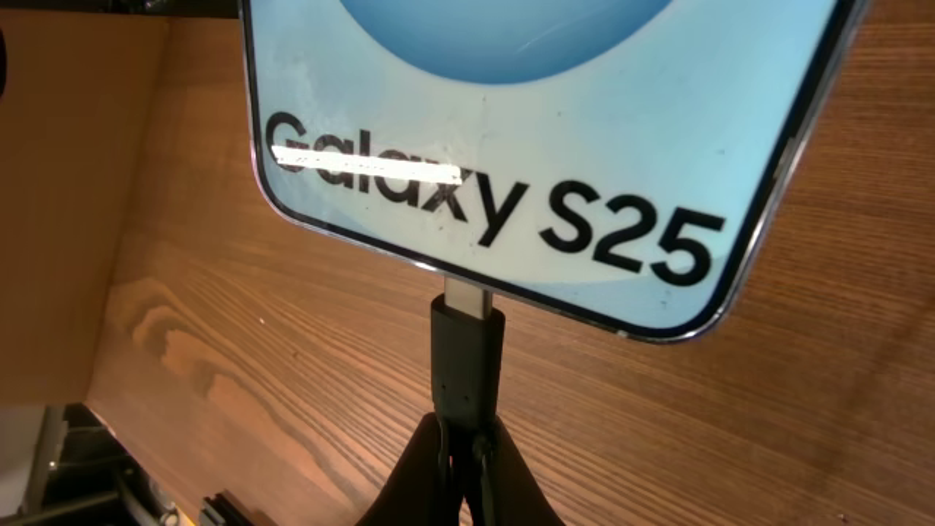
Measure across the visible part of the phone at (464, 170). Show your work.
Real size ≈ 7.1 cm
Edge pixels: (256, 170), (792, 170)
Size in the image = 792 - 256 = 536 px
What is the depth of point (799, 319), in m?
0.253
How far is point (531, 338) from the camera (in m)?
0.337
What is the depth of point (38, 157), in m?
0.644
